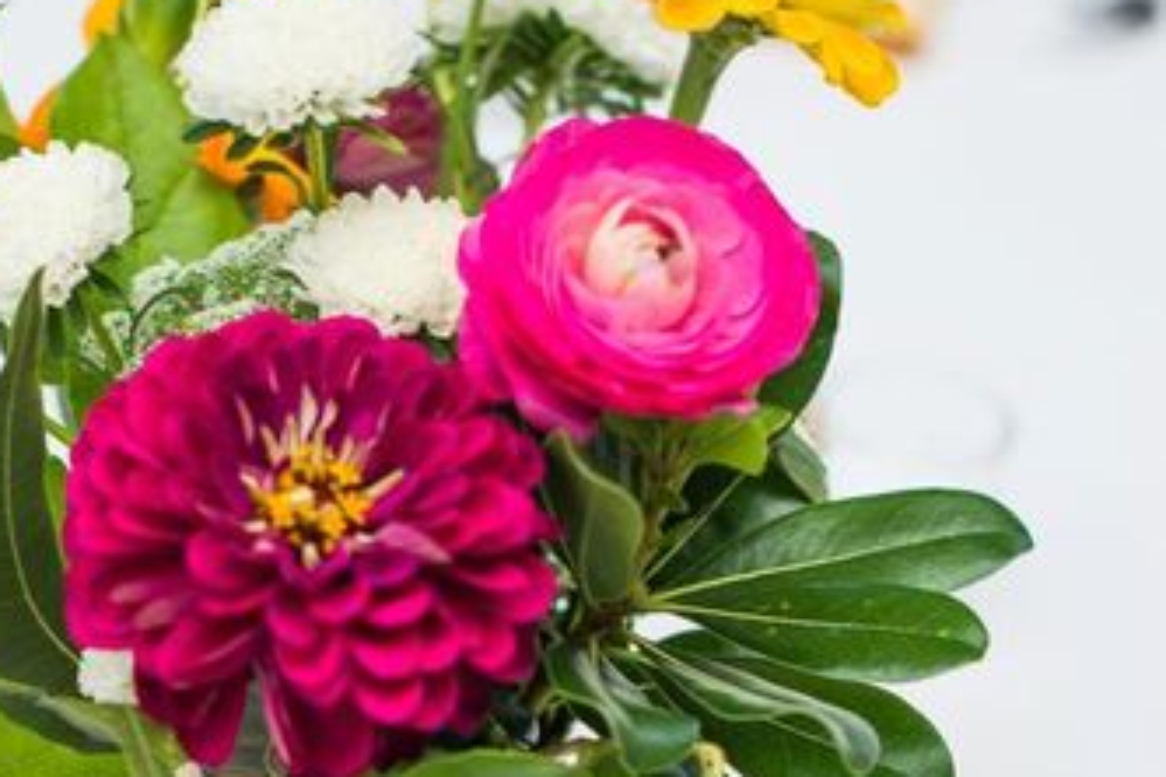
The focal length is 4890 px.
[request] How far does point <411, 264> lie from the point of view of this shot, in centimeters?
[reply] 92.7 centimeters
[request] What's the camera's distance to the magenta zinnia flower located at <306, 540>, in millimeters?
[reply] 875 millimeters
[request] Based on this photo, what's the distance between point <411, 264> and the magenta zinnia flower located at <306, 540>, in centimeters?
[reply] 7.8 centimeters
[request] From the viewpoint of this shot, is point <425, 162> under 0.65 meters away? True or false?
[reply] False
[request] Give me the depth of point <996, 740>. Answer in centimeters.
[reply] 127.9 centimeters
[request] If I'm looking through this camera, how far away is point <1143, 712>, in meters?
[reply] 1.293 meters
